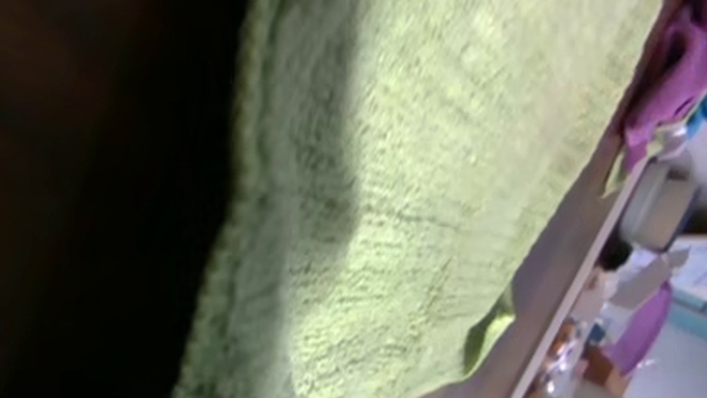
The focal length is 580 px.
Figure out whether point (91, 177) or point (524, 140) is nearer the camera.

point (91, 177)

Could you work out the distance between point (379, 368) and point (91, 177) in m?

0.134 m

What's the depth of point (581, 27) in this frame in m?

0.223 m

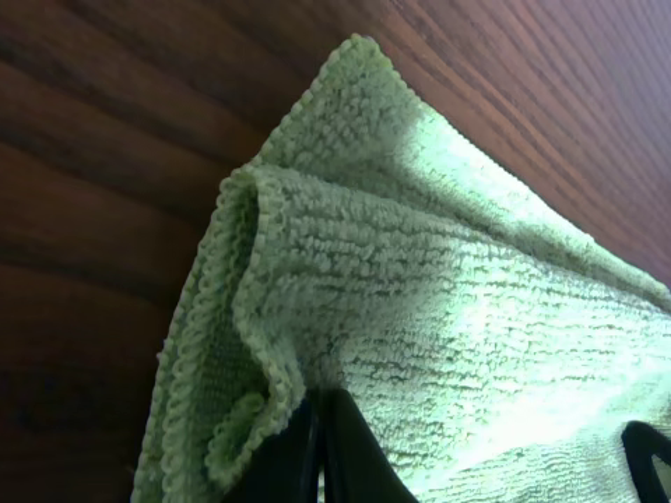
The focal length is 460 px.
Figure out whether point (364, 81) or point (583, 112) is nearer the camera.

point (364, 81)

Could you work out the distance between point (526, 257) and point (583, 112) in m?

0.077 m

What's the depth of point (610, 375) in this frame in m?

0.186 m

